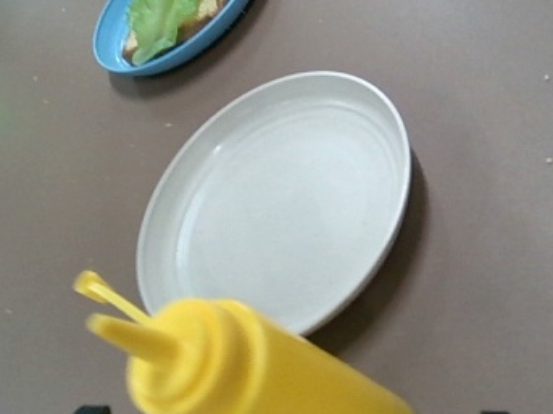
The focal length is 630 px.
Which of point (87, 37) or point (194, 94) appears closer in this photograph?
point (194, 94)

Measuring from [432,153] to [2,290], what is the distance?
0.382 metres

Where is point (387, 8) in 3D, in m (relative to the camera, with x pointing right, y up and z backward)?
(0.083, 0.148, -0.457)

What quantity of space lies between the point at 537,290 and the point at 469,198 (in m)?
0.068

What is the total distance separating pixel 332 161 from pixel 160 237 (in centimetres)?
13.1

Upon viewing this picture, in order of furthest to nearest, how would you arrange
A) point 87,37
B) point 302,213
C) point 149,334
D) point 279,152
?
point 87,37
point 279,152
point 302,213
point 149,334

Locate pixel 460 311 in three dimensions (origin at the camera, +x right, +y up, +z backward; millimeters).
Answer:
(93, -53, -309)

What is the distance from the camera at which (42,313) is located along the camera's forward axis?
502 millimetres

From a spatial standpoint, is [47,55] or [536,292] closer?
[536,292]

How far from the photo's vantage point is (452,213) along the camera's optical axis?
340 millimetres

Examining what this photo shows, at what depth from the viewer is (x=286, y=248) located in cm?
38.8

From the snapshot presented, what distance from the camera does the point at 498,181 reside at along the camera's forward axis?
334 millimetres

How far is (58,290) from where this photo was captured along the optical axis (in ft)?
1.655

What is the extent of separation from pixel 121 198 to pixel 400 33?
0.257 metres

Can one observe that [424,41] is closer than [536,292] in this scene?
No

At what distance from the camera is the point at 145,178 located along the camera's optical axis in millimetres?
517

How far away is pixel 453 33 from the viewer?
1.341 ft

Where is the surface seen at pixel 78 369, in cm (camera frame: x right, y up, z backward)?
(-13.5, -11.2, -44.7)

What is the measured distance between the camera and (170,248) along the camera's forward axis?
17.07 inches

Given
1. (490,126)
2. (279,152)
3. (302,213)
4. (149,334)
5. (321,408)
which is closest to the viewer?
(149,334)

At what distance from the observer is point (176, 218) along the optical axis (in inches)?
17.56

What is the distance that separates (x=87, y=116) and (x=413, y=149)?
14.17 inches

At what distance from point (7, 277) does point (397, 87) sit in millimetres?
366
